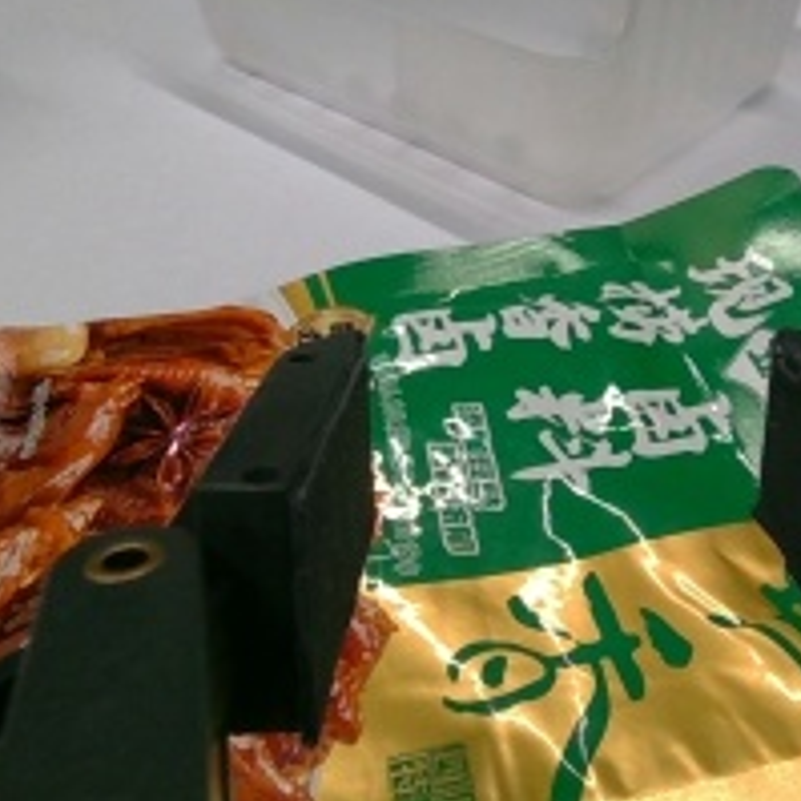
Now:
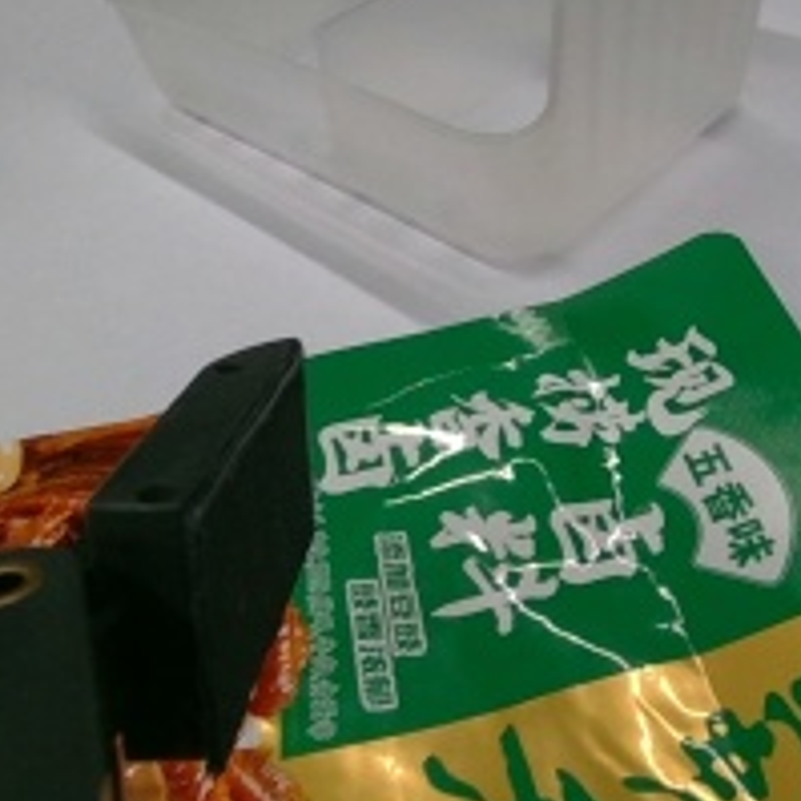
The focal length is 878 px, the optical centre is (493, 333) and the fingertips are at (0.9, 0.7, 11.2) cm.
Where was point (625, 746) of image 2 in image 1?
[699, 591]
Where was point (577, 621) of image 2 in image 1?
[649, 488]
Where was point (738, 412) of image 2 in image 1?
[798, 318]
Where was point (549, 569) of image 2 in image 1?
[621, 444]
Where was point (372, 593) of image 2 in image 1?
[451, 455]
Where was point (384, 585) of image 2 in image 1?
[463, 448]
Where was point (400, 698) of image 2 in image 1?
[481, 546]
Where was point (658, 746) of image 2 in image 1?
[734, 591]
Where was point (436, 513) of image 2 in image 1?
[512, 389]
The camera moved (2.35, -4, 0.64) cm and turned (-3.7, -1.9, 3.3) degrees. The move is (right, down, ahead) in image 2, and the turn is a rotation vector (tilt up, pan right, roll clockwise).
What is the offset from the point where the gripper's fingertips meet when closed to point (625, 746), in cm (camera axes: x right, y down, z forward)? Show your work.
In image 1: (699, 591)
Lens distortion: small
With the camera's turn undone = (699, 591) rotated by (3.7, 1.9, -3.3) degrees = (739, 519)
Parallax in y = 519 - 746 = -227 px
Pixels from centre = 519 - 333 = 186 px
Depth = (focal length * move down - pixels from centre * move ahead) / parallax = (878 * (-4) - 186 * 0.64) / (-227) = (-3512 - 119.04) / (-227) = -3631.04 / (-227) = 16.0 cm
Right of the camera = (x - centre x) * depth / focal length = (625 - 493) * 16.0 / 878 = 2.4 cm
Down from the camera = (y - centre y) * depth / focal length = (746 - 333) * 16.0 / 878 = 7.5 cm
Offset = (right, down, depth) - fingertips = (2.4, 7.5, 16.0) - (0.9, 0.7, 11.2) = (1.5, 6.8, 4.8) cm
Between the fingers? no
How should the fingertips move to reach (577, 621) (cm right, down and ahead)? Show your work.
In image 1: (649, 488)
Lens distortion: small
With the camera's turn undone = (649, 488) rotated by (3.7, 1.9, -3.3) degrees = (685, 421)
Parallax in y = 421 - 621 = -200 px
Pixels from centre = 421 - 333 = 88 px
Depth = (focal length * move down - pixels from centre * move ahead) / parallax = (878 * (-4) - 88 * 0.64) / (-200) = (-3512 - 56.32) / (-200) = -3568.32 / (-200) = 17.8 cm
Right of the camera = (x - centre x) * depth / focal length = (577 - 493) * 17.8 / 878 = 1.7 cm
Down from the camera = (y - centre y) * depth / focal length = (621 - 333) * 17.8 / 878 = 5.8 cm
Offset = (right, down, depth) - fingertips = (1.7, 5.8, 17.8) - (0.9, 0.7, 11.2) = (0.8, 5.1, 6.6) cm
Between the fingers? no
